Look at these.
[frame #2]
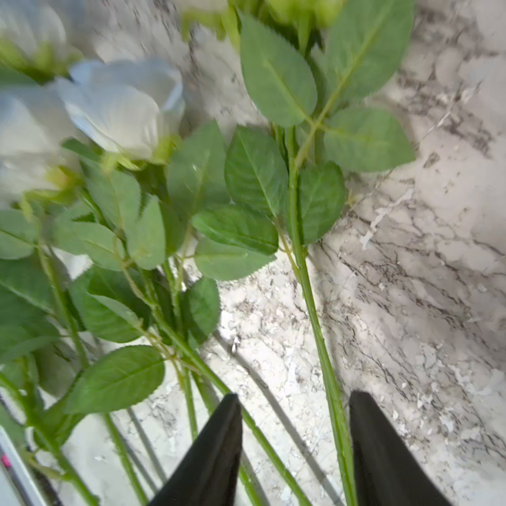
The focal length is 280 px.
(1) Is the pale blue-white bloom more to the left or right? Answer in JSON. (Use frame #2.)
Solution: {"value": "left"}
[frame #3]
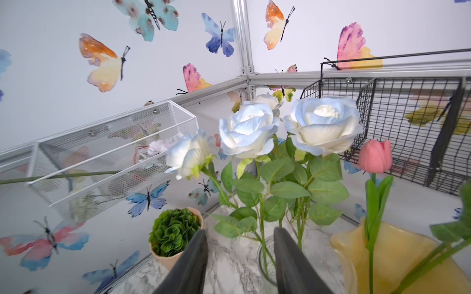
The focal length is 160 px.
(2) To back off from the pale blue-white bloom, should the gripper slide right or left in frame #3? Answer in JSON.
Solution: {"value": "left"}
